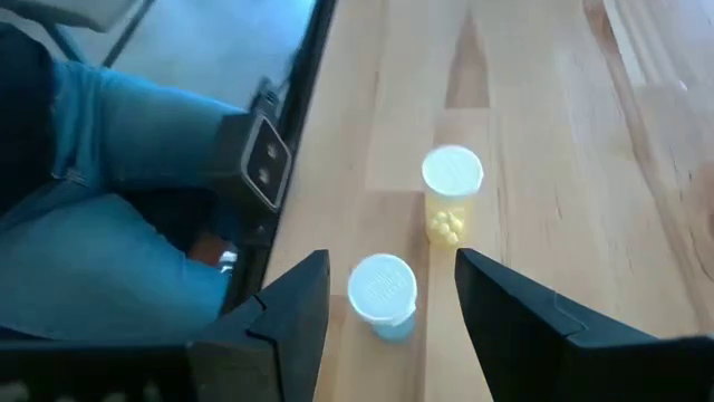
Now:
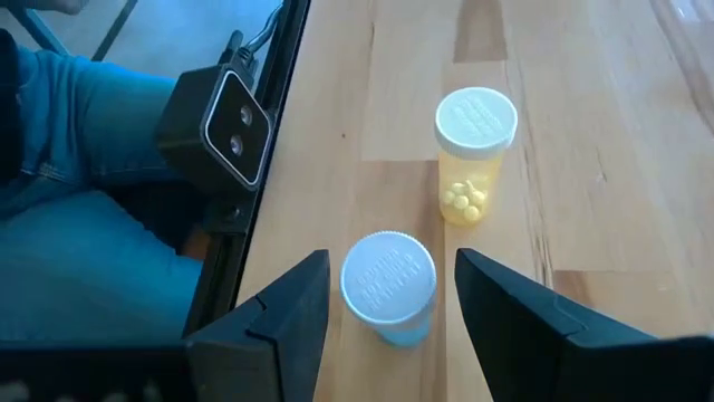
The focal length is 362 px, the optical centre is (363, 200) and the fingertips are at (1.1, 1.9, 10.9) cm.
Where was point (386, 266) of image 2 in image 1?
[382, 279]
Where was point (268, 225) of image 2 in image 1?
[284, 238]
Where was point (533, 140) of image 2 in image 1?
[505, 178]
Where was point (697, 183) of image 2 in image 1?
[630, 222]
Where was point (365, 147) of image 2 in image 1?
[368, 178]
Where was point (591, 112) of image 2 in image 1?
[553, 158]
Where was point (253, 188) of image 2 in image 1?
[276, 210]
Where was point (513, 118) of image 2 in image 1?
[479, 173]
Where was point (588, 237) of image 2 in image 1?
[543, 262]
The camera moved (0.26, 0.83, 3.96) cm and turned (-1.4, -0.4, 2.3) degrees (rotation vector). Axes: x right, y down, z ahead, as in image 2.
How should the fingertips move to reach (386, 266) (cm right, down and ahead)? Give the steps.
In image 1: (382, 279)
Lens distortion: small
With the camera's turn undone = (382, 279) rotated by (1.4, 0.4, -2.3) degrees = (387, 269)
Parallax in y = 269 - 266 = 3 px, too small to triangulate
Depth by eye ≈ 9.6 cm
Right of the camera = (x - centre x) × depth / focal length = (386 - 363) × 9.6 / 362 = 0.6 cm
Down from the camera = (y - centre y) × depth / focal length = (266 - 200) × 9.6 / 362 = 1.8 cm
From the fingertips = (right, down, depth) - fingertips = (0.6, 1.8, 9.6) - (1.1, 1.9, 10.9) = (-0.5, -0.1, -1.3) cm
Between the fingers? yes
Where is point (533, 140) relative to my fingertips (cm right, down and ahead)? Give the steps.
In image 1: (505, 178)
Lens distortion: small
With the camera's turn undone = (505, 178) rotated by (1.4, 0.4, -2.3) degrees = (507, 163)
Parallax in x = 507 - 533 = -26 px
Pixels from centre = 507 - 363 = 144 px
Depth = (focal length × move right - pixels from centre × move ahead) / parallax = (362 × 0.26 - 144 × 3.96) / (-26) = (94.12 - 570.24) / (-26) = -476.12 / (-26) = 18.3 cm
Right of the camera = (x - centre x) × depth / focal length = (533 - 363) × 18.3 / 362 = 8.6 cm
Down from the camera = (y - centre y) × depth / focal length = (140 - 200) × 18.3 / 362 = -3.0 cm
From the fingertips = (right, down, depth) - fingertips = (8.6, -3.0, 18.3) - (1.1, 1.9, 10.9) = (7.5, -4.9, 7.4) cm
Between the fingers? no
